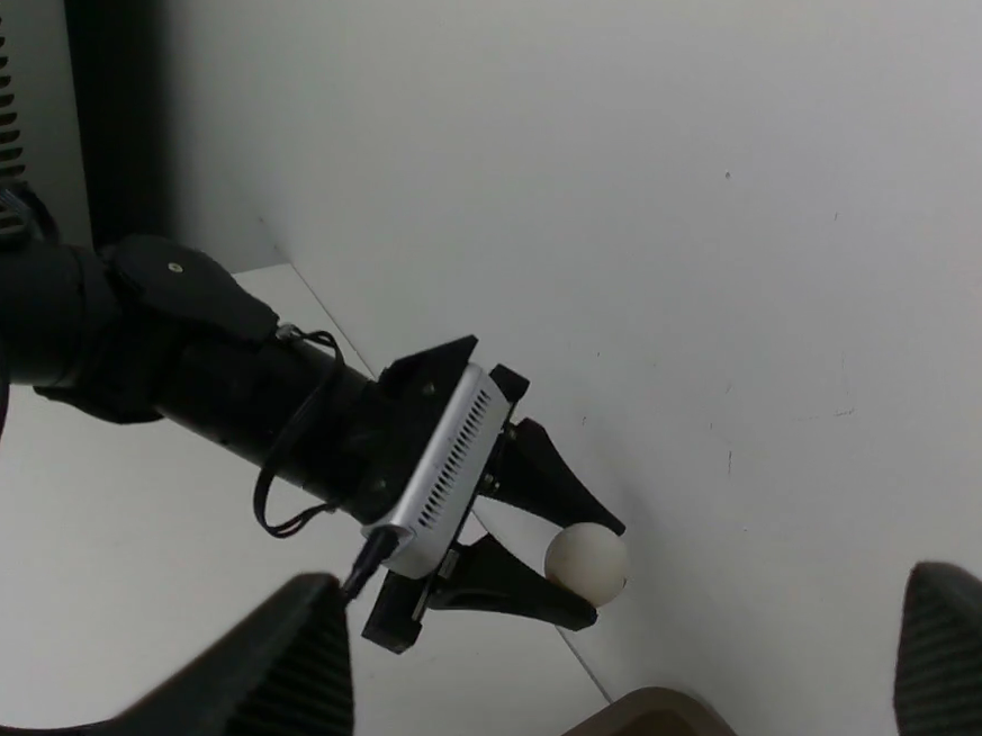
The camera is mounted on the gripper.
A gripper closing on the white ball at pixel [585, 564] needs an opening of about 4.0 cm.
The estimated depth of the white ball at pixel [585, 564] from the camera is 47.8 cm.
